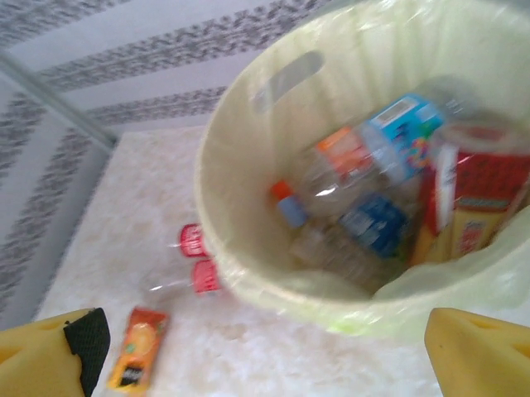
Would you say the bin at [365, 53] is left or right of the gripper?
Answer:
right
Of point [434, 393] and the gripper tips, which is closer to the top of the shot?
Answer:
the gripper tips
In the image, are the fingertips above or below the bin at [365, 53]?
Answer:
below
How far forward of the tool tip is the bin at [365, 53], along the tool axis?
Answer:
284 millimeters
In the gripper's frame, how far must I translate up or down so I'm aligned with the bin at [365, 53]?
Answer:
66 millimeters up
